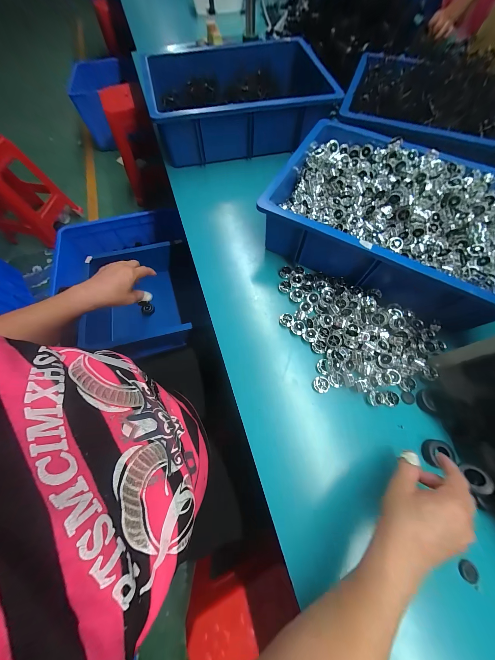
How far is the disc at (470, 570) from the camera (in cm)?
27.1
